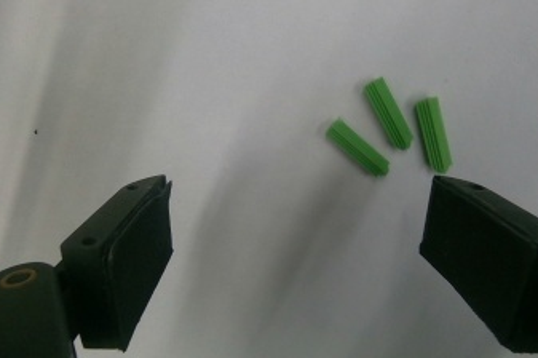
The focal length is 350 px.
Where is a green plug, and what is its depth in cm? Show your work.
Location: (388, 114)
Edges: (372, 82), (406, 149)
Size in the image = √((406 − 372)² + (149 − 82)²) = 75 px
Actual size ≈ 2.6 cm
Distance from the camera = focal length × actual size ÷ size in the image = 350 × 2.6 ÷ 75 = 12.1 cm
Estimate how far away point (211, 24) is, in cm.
12.1
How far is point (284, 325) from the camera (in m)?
0.143
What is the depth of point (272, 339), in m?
0.146
